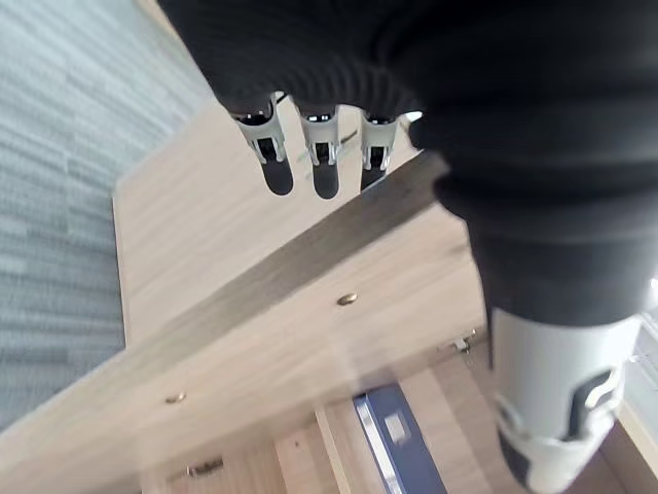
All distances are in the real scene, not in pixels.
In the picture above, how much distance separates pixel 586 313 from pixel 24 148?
1266 mm

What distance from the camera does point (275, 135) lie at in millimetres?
162

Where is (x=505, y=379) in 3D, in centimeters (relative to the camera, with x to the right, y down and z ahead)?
(4.3, 2.9, 8.3)

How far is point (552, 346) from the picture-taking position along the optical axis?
0.070 m

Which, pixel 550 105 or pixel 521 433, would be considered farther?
pixel 521 433

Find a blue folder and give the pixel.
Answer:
(396, 453)

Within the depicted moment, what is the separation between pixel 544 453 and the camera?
3.26 inches

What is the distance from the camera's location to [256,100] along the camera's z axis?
12.6 centimetres

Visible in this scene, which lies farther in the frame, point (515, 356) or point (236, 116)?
point (236, 116)

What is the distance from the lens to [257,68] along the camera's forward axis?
0.262ft

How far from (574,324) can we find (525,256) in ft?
0.058

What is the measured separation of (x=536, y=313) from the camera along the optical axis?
0.227 feet

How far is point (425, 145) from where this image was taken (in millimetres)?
71

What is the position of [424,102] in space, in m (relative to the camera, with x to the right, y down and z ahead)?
(0.017, -0.031, 0.062)

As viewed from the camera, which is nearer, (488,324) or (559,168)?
(559,168)

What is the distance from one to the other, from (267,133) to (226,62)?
79 millimetres

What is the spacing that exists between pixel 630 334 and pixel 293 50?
3.71 inches

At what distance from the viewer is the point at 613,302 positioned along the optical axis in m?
0.062
